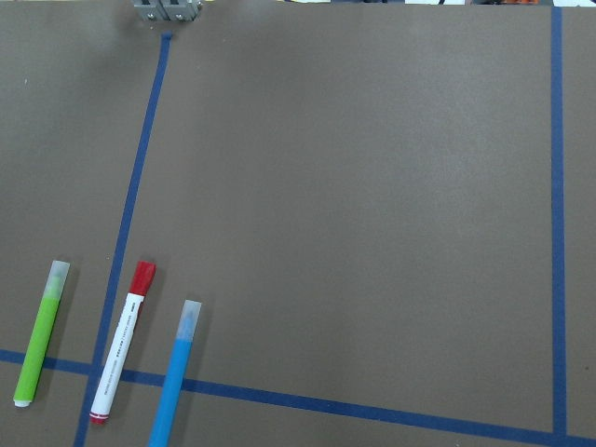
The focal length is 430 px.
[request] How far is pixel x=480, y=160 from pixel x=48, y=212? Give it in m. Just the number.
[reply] 0.430
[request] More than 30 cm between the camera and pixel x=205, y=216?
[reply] Yes.
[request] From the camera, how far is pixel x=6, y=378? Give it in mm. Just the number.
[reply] 403
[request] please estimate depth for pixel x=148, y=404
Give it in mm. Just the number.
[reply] 380
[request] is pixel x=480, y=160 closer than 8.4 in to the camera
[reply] No.
